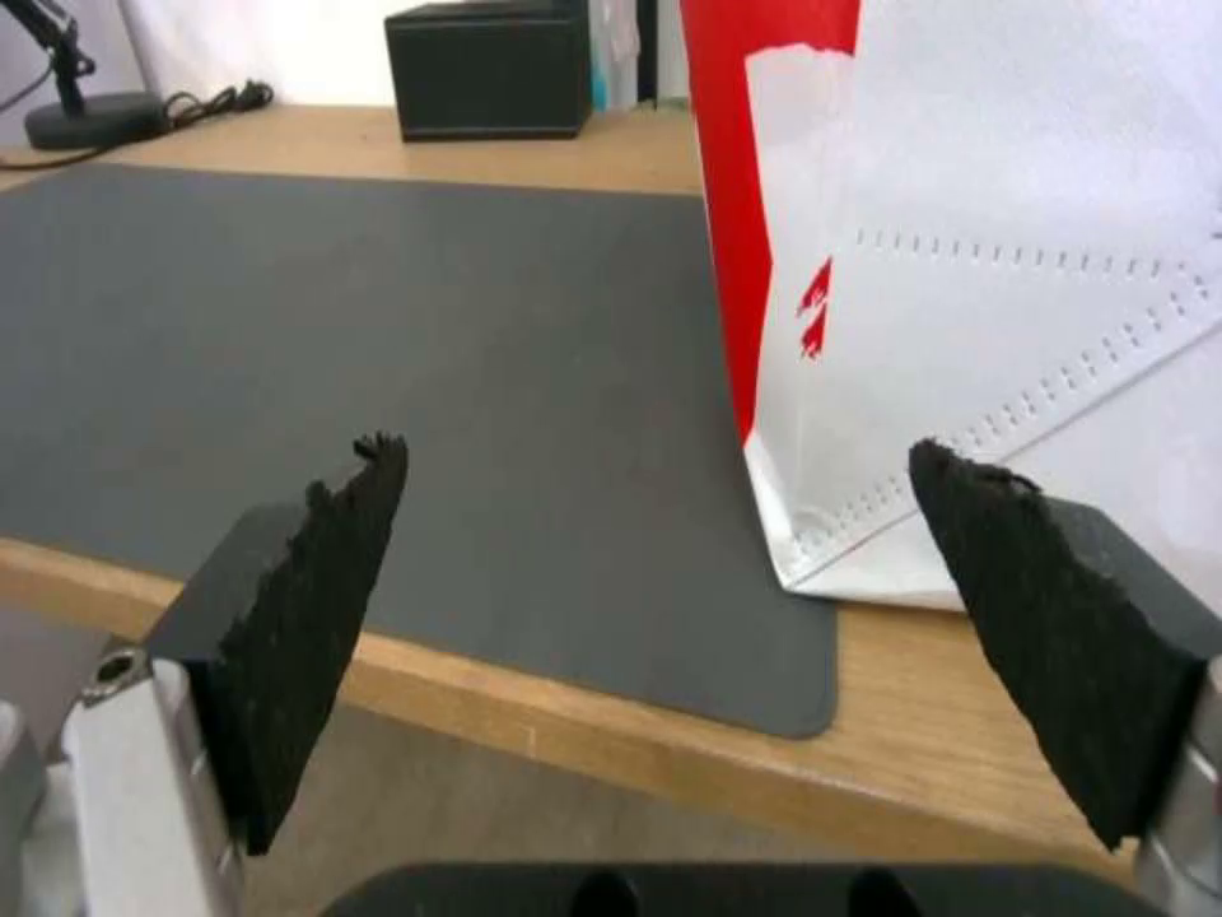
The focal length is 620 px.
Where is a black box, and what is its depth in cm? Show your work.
Position in the image: (490, 68)
Edges: (393, 71), (590, 68)
Size in pixels = √((590 - 393)² + (71 - 68)²) = 197 px
Actual size ≈ 21.4 cm
Distance = focal length · actual size / size in pixels = 620 · 21.4 / 197 = 67.4 cm
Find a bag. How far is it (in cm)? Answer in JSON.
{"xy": [965, 192], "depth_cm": 16.3}
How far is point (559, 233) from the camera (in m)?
0.484
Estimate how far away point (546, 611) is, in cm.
23.2
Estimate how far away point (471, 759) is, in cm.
107.4
